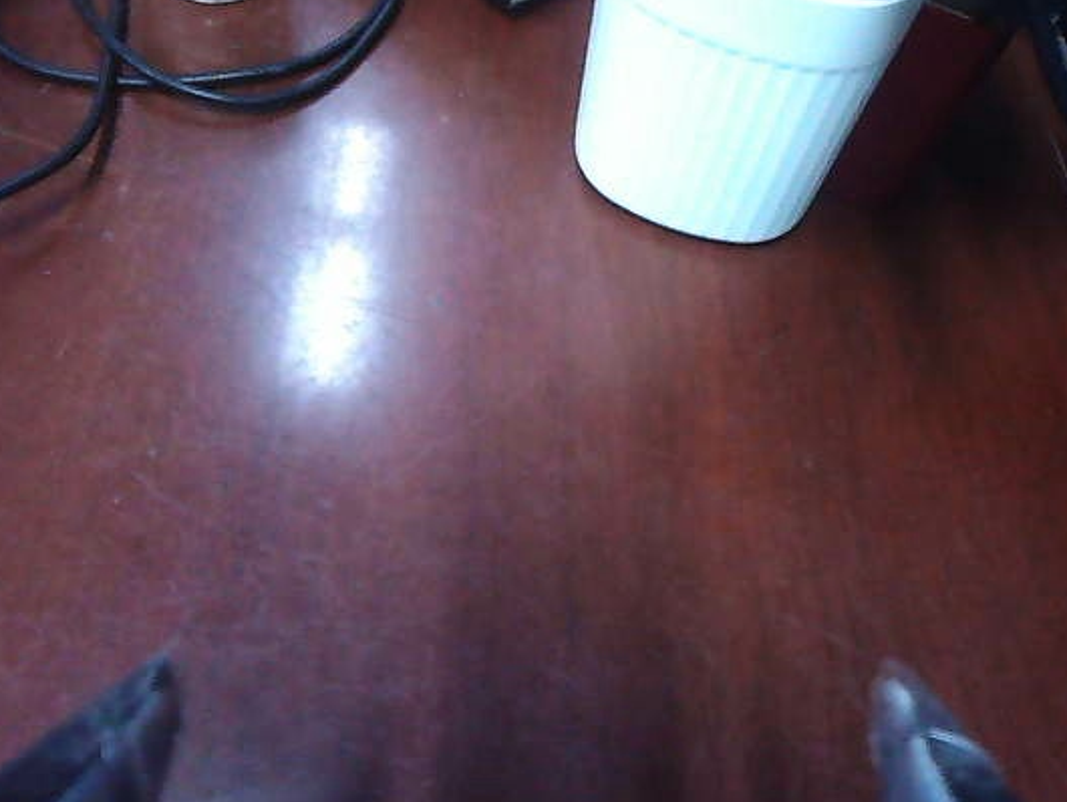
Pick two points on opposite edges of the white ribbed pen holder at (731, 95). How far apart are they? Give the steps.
Physical span ~ 8.4 cm
Edge pixels: (590, 30), (875, 82)
Apparent span = sqrt((875 - 590)**2 + (82 - 30)**2) = 290 px
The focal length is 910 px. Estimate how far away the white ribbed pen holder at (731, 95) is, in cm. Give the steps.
Distance = focal length * physical span / apparent span = 910 * 8.4 / 290 = 26.4 cm
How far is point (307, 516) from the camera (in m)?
0.234
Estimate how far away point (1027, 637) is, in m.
0.252
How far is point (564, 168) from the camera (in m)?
0.312
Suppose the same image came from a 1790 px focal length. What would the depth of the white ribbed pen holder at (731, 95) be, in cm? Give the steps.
Distance = focal length * physical span / apparent span = 1790 * 8.4 / 290 = 51.8 cm
